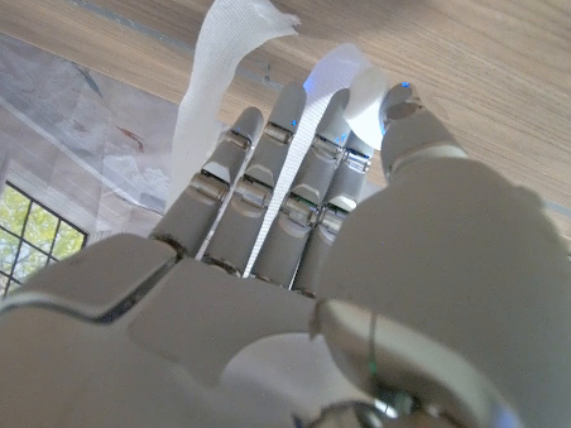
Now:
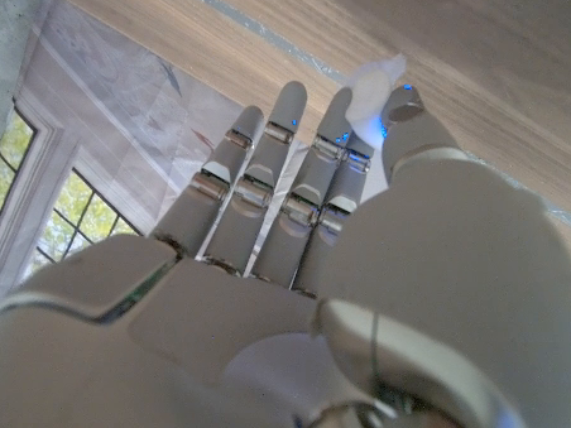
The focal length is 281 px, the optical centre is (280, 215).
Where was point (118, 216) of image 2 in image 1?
[59, 220]
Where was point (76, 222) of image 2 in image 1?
[19, 233]
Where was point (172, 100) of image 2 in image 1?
[93, 102]
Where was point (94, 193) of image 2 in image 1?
[32, 202]
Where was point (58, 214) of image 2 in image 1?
[0, 227]
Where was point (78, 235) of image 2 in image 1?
[24, 244]
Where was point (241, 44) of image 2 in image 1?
[127, 39]
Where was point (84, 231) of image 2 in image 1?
[29, 240]
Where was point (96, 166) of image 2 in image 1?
[29, 175]
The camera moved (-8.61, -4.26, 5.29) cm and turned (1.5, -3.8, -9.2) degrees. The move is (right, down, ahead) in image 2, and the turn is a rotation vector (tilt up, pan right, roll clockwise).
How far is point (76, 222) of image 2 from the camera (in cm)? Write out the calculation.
In image 1: (19, 233)
Lens distortion: small
Without the rotation = (19, 233) rotated by (-1.5, 3.8, 9.2) degrees = (52, 201)
Disparity in x = 52 - 76 = -24 px
Pixels from centre = 52 - 280 = -228 px
Depth = (focal length * move right - pixels from centre * move ahead) / disparity = (281 * (-8.61) - (-228) * 5.29) / (-24) = (-2419.41 - (-1206.12)) / (-24) = -1213.29 / (-24) = 50.6 cm
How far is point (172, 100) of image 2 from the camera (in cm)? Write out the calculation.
In image 1: (93, 102)
Lens distortion: small, but non-square pixels can throw off triangulation
Depth: about 49.7 cm
